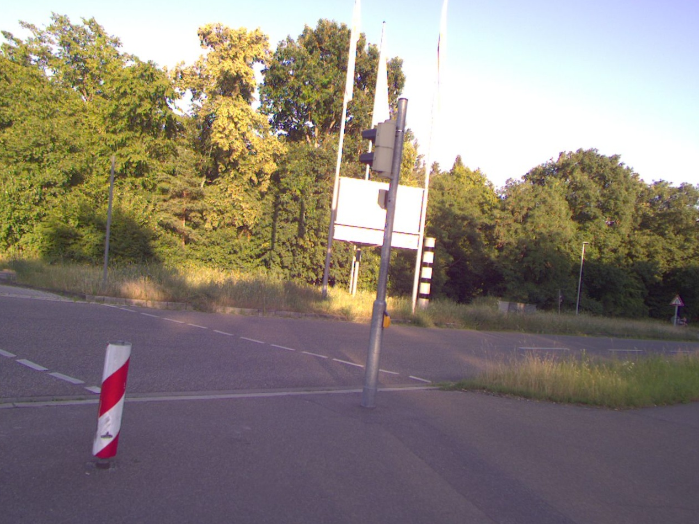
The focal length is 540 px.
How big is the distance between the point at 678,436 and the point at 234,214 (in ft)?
115

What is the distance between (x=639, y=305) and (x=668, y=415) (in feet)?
250

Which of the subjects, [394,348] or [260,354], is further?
[394,348]

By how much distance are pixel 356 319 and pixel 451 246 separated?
5269cm

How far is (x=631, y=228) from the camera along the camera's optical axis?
262 feet

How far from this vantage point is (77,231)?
109ft

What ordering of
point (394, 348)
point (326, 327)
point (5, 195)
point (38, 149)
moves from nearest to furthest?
point (394, 348)
point (326, 327)
point (5, 195)
point (38, 149)

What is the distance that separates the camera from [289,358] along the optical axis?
9.07 metres

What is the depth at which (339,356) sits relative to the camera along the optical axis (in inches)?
396

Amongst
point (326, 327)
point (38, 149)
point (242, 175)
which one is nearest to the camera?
point (326, 327)

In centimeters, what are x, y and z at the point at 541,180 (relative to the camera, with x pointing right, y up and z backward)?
(2671, 1096, -7840)

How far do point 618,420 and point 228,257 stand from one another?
3330 centimetres

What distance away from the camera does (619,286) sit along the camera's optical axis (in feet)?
227

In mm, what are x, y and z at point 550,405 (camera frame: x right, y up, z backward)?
(2834, -1963, -7918)

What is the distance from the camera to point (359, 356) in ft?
34.0

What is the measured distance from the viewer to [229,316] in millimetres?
13752

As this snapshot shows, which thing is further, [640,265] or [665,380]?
[640,265]

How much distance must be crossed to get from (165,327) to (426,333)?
8619mm

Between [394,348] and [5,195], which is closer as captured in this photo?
[394,348]

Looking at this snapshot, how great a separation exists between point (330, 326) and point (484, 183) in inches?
2754

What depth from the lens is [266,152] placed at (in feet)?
134

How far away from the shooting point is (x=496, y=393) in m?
8.36

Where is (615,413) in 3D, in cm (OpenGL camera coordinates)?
(375, -207, -797)
